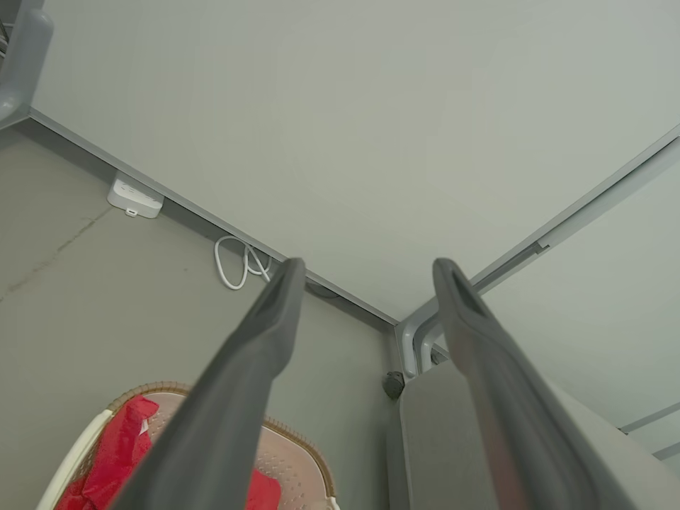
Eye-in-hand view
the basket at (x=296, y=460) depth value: 19.1 inches
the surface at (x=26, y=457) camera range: 16.8 inches
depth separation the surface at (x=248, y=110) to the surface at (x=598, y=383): 19.6 inches
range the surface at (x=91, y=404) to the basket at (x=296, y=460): 11.4 inches
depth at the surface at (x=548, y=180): 27.0 inches
